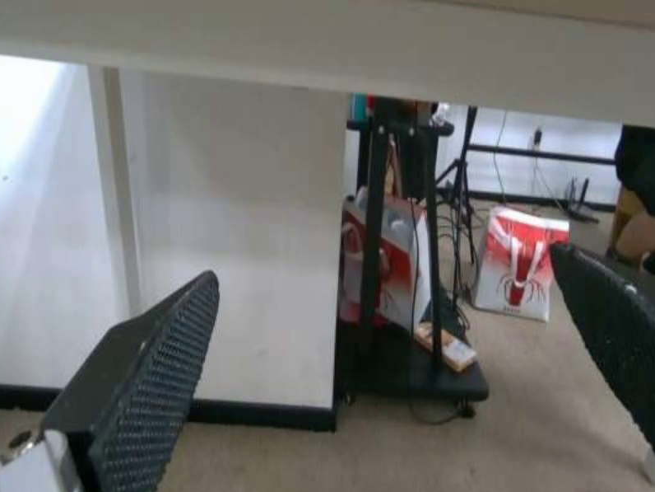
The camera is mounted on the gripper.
In this picture, how far from the camera is pixel (267, 349)? Answer: 951 mm
Measure how far pixel (372, 441) and pixel (491, 290) are from each other. Answer: 789 mm
Distance of pixel (372, 388) from the lens? Answer: 1034 mm
Depth-wise, pixel (491, 290) or pixel (372, 441): which comes first? Answer: pixel (372, 441)
